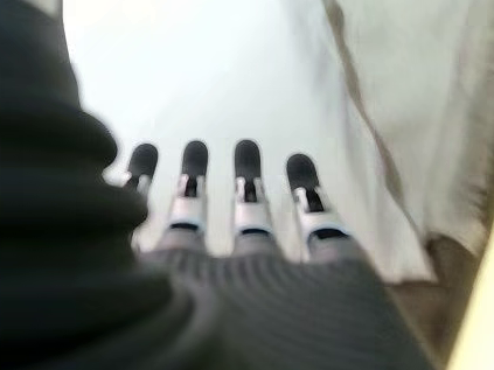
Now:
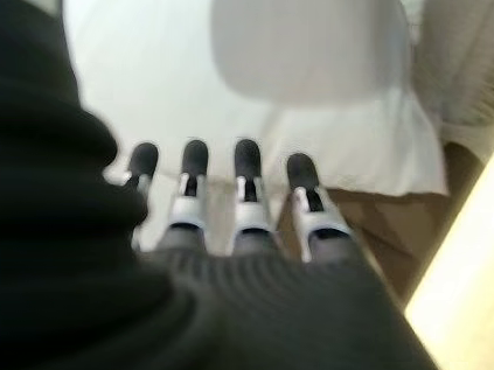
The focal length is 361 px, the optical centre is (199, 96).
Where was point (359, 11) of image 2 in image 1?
[342, 138]
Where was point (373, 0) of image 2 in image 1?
[352, 130]
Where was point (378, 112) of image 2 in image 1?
[368, 212]
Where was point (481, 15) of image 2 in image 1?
[441, 134]
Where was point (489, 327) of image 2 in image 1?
out of view
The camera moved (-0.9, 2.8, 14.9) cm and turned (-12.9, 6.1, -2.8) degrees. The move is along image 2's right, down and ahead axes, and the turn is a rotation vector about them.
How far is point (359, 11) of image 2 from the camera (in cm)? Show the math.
Match in image 1: (342, 138)
Lens distortion: small
Corrected for the turn = (342, 138) rotated by (12.9, -6.1, 2.8) degrees = (299, 62)
Shift in x = 299 - 359 = -60 px
Pixels from centre = 299 - 199 = 100 px
Depth = (focal length * move right - pixels from centre * move ahead) / shift = (361 * (-0.9) - 100 * 14.9) / (-60) = (-324.9 - 1490) / (-60) = -1814.9 / (-60) = 30.2 cm
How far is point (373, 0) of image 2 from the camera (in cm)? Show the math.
Match in image 1: (352, 130)
Lens distortion: small
Corrected for the turn = (352, 130) rotated by (12.9, -6.1, 2.8) degrees = (309, 55)
Shift in x = 309 - 373 = -64 px
Pixels from centre = 309 - 199 = 110 px
Depth = (focal length * move right - pixels from centre * move ahead) / shift = (361 * (-0.9) - 110 * 14.9) / (-64) = (-324.9 - 1639) / (-64) = -1963.9 / (-64) = 30.7 cm
